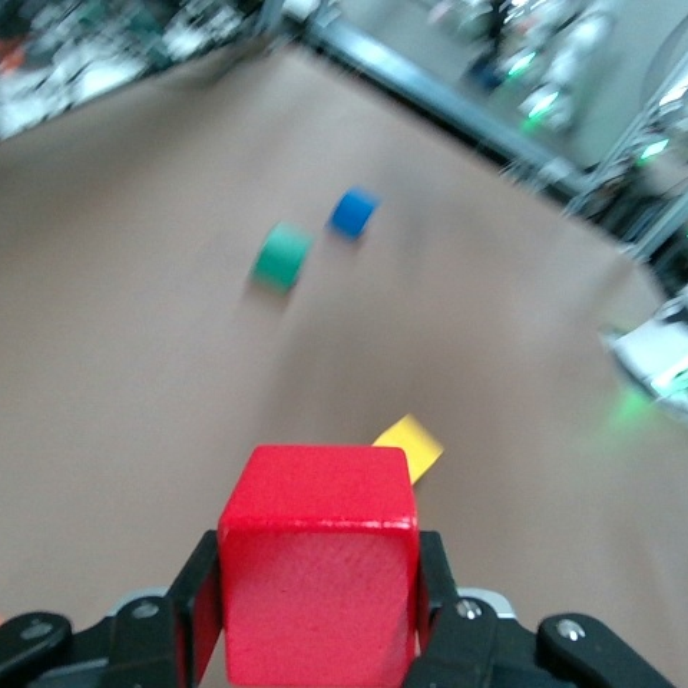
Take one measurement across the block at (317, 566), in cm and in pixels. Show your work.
Actual size ≈ 4.9 cm
Opposite edges: (221, 566), (417, 566)
Size in pixels = 417 − 221 = 196 px
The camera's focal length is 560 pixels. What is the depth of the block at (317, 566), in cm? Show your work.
Distance = focal length × actual size / size in pixels = 560 × 4.9 / 196 = 14.0 cm
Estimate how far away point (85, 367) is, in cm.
47.0
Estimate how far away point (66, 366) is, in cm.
46.2
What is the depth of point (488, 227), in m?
1.219
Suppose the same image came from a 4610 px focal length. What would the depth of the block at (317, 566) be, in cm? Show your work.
Distance = focal length × actual size / size in pixels = 4610 × 4.9 / 196 = 115.2 cm
